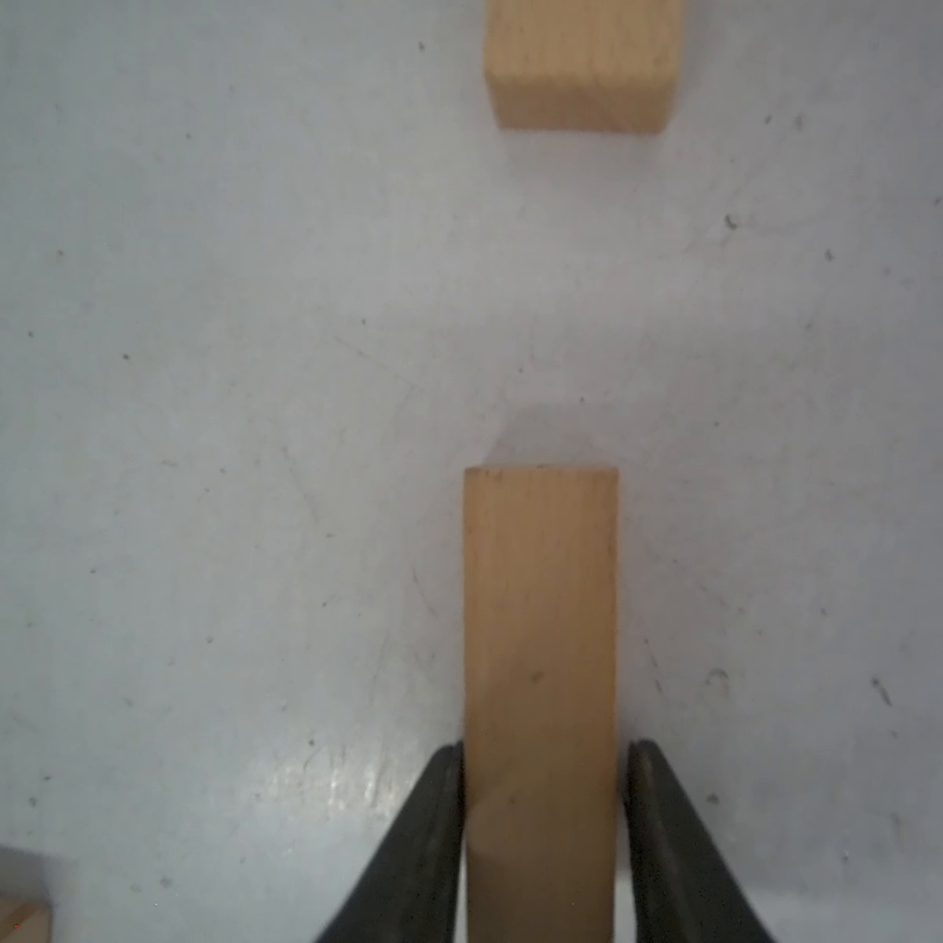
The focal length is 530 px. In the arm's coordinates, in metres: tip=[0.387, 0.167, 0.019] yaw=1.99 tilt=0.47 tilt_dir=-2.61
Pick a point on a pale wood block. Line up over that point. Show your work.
Pale wood block: pixel (511, 797)
Where the gripper would land: (549, 772)
Offset right in the image ≈ -0.005 m
Offset up in the image ≈ 0.003 m
Image right, in the arm's axes = (cos(yaw), sin(yaw)) = (cos(1.99), sin(1.99)) = (-0.407, 0.913)
Image up, in the arm's axes = (-sin(yaw), cos(yaw)) = (-0.913, -0.407)
Move = offset right × image right + offset up × image up = -0.005 × (-0.407, 0.913) + 0.003 × (-0.913, -0.407) = (-0.001, -0.006) m
Goal = tip + move = (0.387, 0.167) + (-0.001, -0.006) = (0.386, 0.161) m
Distance to move = √((-0.001)² + (-0.006)²) = 0.006 m
Lined up already (within 0.02 m)? 0.006 < 0.02, so yes
